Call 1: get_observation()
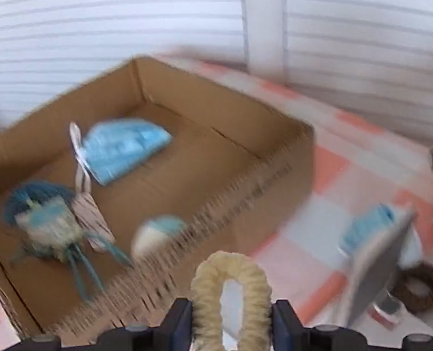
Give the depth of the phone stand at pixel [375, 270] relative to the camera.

20.1 cm.

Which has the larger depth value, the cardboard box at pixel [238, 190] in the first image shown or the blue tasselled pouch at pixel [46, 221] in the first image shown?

The blue tasselled pouch.

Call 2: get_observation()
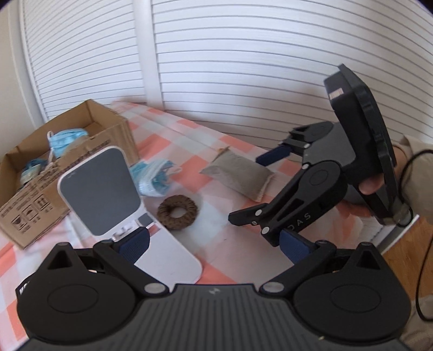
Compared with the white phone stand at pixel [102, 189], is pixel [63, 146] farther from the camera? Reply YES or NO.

YES.

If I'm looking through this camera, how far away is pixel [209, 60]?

36.8 cm.

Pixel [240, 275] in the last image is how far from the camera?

17.6 cm.

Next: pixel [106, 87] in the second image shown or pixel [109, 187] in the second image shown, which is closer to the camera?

Pixel [109, 187] in the second image shown.

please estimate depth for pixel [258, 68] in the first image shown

55.3 cm.

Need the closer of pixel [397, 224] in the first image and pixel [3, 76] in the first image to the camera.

Pixel [397, 224] in the first image.

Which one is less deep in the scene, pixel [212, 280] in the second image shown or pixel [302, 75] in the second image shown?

Pixel [212, 280] in the second image shown.

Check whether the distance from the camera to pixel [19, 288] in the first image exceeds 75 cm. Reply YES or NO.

NO.

